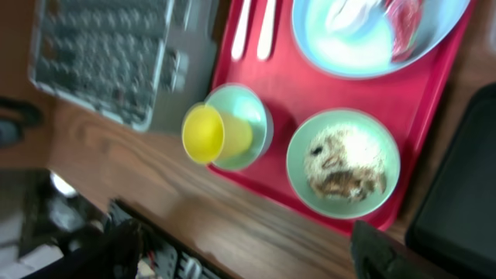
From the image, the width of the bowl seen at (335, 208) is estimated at 12.0 cm.
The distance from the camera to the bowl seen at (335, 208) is 29.2 cm.
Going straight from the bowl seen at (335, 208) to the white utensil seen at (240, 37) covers 28.4 cm.
